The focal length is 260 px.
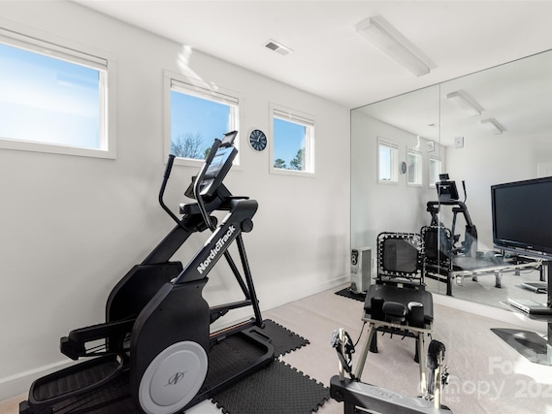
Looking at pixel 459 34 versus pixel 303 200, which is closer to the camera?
pixel 459 34

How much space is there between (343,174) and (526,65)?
8.23 feet

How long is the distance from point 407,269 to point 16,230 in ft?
11.8

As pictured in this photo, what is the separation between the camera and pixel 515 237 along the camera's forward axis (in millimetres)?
2533

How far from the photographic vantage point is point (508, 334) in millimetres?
2692

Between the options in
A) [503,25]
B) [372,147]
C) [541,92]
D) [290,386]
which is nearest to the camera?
[290,386]

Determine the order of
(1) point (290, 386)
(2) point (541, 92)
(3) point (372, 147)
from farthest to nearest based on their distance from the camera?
(3) point (372, 147) > (2) point (541, 92) > (1) point (290, 386)

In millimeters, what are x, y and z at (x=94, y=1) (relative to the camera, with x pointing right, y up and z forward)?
(-1454, 1648, 2126)

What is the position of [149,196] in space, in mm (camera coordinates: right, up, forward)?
(-1195, 100, 2508)

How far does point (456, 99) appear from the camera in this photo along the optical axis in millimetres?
3449

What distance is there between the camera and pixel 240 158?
314 cm

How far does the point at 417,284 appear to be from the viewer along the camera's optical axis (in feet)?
8.88

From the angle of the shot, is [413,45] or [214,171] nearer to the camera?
[214,171]

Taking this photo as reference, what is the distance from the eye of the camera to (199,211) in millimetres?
2154

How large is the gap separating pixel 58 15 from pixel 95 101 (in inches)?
25.2

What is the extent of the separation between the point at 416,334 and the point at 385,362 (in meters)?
0.37

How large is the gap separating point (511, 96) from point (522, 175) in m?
0.95

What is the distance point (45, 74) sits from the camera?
2.13 m

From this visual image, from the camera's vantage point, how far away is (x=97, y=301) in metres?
2.22

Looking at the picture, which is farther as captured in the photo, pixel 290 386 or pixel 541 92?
pixel 541 92

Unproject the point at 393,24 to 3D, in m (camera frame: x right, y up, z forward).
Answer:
(1.08, 1.68, 2.42)

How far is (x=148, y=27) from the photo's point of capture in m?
2.46

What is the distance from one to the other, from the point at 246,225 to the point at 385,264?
189 cm
